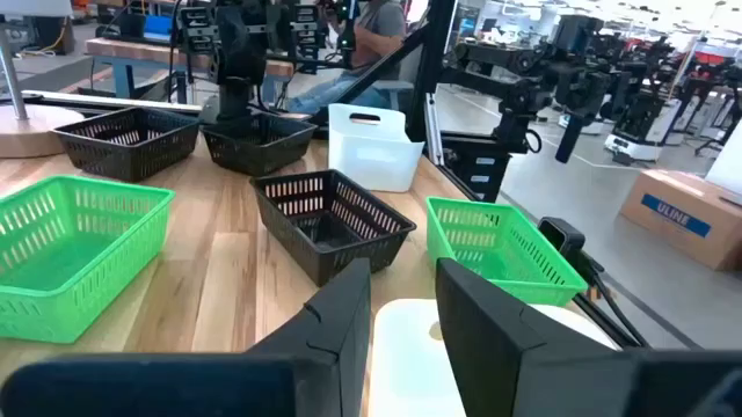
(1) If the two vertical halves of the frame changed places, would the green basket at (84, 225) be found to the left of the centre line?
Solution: no
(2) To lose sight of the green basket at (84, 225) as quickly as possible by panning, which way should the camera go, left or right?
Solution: right
